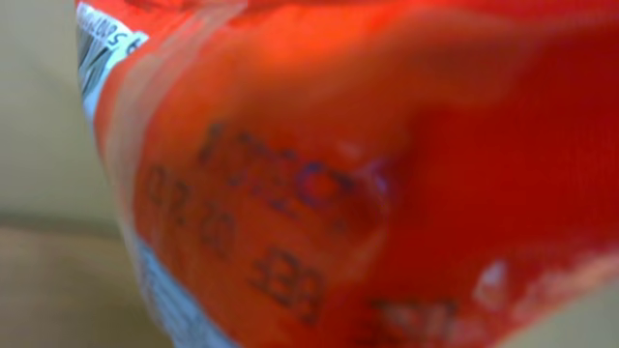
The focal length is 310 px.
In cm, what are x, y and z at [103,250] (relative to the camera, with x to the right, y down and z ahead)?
(-18.2, 7.0, 28.0)

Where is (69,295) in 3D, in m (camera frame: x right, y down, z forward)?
(-0.177, 0.091, 0.231)

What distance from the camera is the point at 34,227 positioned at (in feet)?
0.769

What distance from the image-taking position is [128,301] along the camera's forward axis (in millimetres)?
273

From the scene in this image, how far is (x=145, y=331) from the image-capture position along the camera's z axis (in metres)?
0.273

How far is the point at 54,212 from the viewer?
0.822ft

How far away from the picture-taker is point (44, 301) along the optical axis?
0.699 feet

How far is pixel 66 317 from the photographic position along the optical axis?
8.67 inches

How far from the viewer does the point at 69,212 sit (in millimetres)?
261

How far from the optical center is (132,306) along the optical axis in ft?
0.903

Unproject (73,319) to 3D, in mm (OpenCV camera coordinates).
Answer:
(-168, 105, 223)

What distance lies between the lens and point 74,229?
0.870 ft
